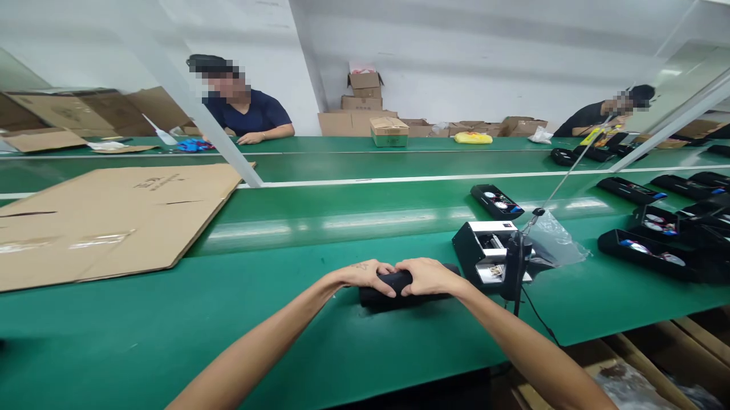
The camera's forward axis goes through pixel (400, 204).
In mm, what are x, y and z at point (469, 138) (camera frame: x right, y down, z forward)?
(525, -664, 1362)

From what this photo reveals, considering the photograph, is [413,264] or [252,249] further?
[252,249]

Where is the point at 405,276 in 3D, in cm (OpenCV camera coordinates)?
(1.0, 20.0, 37.7)

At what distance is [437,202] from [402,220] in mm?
199

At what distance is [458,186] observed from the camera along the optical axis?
0.835m

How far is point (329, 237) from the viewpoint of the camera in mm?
567

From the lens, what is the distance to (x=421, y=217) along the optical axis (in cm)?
66.5

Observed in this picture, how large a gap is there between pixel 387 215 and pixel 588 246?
2.343ft

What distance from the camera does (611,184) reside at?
3.035 feet

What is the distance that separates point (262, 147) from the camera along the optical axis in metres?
1.188

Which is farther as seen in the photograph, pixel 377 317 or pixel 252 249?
pixel 252 249

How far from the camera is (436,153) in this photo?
1.209 meters

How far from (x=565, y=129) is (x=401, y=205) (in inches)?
92.72

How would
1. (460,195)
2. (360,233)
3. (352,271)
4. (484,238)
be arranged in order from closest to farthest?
(352,271)
(484,238)
(360,233)
(460,195)

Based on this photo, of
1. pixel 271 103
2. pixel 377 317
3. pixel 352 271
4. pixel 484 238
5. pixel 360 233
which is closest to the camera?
pixel 352 271

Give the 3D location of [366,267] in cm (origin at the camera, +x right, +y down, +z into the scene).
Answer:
(-7.1, 17.4, 37.4)

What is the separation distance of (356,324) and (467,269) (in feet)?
1.022

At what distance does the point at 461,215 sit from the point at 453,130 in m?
2.616

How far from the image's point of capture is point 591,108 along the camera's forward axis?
1.757m

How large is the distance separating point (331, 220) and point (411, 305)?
423mm

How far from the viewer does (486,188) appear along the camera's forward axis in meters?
0.814

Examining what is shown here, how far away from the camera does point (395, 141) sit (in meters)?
1.171

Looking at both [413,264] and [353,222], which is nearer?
[413,264]
